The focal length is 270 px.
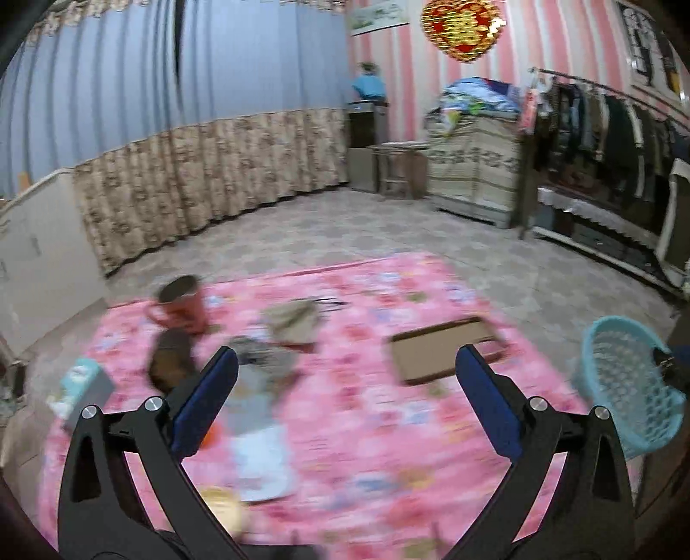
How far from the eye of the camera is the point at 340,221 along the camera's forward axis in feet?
6.803

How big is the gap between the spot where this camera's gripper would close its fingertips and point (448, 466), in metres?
0.164

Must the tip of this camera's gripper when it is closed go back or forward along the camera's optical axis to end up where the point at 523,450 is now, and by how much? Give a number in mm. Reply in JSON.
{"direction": "back", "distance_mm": 85}

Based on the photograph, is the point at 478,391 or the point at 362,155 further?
the point at 362,155

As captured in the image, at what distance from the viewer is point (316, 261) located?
4.990 ft

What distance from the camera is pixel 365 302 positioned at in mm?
396

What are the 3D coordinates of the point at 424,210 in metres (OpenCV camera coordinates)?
(0.701, -0.567, 2.232)

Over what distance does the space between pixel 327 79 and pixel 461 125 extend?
5.308 feet

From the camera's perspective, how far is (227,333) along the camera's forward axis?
347 mm

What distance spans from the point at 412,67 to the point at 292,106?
4.278 ft

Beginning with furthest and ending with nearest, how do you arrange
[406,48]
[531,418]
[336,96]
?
[336,96] → [406,48] → [531,418]

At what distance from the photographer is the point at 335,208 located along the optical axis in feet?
7.787

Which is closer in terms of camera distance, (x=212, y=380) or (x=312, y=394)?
(x=212, y=380)

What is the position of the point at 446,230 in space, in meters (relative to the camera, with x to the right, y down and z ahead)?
(0.727, -0.316, 1.816)

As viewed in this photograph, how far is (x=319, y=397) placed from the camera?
259mm

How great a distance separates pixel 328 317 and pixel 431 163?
81.85 inches

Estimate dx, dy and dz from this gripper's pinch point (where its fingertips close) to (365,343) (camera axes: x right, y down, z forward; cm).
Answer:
(2.5, 5.1, 19.4)

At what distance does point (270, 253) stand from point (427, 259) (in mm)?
1311

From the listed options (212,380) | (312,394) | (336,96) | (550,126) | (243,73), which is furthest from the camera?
(336,96)

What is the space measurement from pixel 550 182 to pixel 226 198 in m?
2.748

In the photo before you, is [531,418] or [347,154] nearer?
[531,418]

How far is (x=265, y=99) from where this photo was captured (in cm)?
203.9

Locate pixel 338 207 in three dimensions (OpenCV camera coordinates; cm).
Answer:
(-6.2, -60.3, 237.0)

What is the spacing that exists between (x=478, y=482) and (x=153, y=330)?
481 millimetres

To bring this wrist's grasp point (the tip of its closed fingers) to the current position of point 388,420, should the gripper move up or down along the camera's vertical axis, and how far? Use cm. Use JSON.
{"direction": "down", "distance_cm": 10.7}

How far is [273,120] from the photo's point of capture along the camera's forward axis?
219.2 cm

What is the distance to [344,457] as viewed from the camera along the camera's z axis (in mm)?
198
